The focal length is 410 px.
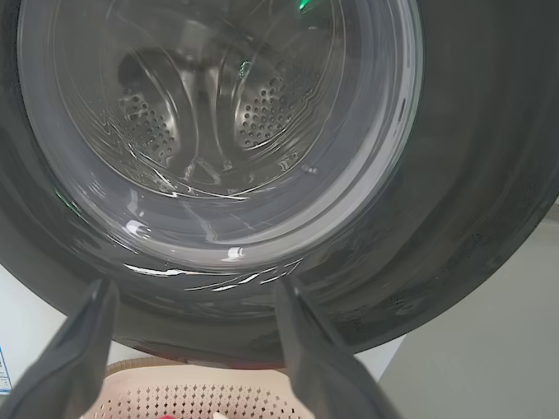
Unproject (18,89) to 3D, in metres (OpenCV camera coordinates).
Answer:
(-0.229, -0.108, 0.322)

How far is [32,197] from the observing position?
344 millimetres

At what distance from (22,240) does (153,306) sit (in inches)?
5.91

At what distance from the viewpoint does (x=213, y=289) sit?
1.371 ft

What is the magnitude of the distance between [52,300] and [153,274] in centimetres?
11.4

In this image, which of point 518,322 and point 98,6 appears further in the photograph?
point 518,322

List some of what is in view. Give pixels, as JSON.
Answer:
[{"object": "door", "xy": [491, 142]}]

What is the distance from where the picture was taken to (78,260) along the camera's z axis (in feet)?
1.232

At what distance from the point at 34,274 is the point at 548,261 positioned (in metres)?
1.352

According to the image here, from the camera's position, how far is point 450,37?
329 millimetres

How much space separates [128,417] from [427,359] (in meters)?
0.568

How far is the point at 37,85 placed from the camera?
332mm

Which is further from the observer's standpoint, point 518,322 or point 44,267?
point 518,322

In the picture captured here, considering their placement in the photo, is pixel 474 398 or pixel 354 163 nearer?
pixel 354 163

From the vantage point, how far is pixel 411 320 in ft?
1.265

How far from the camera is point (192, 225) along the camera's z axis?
0.431 metres

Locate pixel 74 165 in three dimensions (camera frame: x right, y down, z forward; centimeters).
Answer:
(-20.3, -4.4, 37.3)

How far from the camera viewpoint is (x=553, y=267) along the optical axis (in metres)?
1.254
